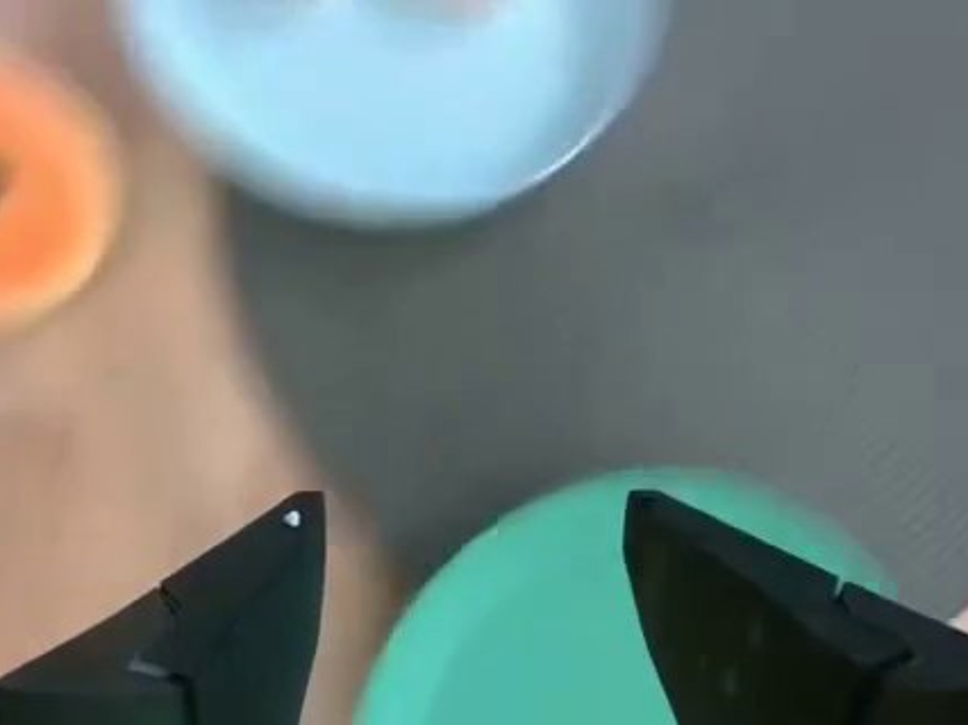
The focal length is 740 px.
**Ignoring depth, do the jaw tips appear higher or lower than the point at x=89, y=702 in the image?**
Higher

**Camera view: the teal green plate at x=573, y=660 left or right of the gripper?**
Right

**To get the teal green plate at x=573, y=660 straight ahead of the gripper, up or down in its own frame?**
Down

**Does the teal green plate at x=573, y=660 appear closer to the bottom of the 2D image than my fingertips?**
Yes

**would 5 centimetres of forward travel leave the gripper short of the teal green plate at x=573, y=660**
Yes

